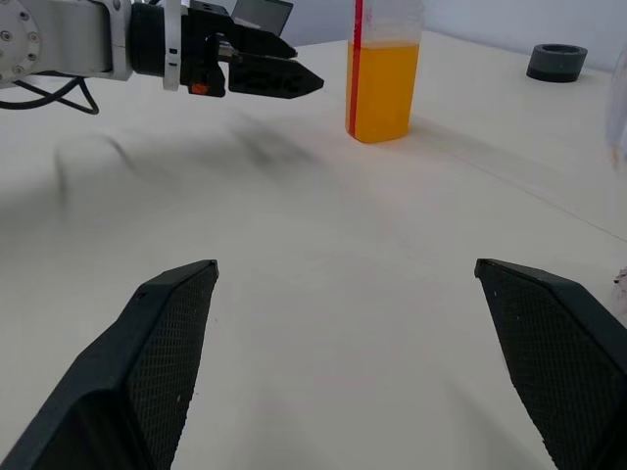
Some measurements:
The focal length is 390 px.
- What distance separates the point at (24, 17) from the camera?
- Its depth is about 0.239 m.
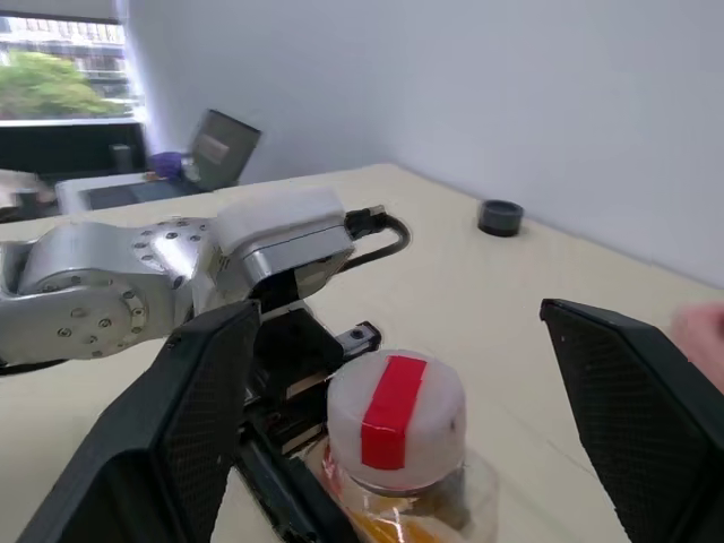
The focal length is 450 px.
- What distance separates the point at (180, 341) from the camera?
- Its depth is about 0.077 m.
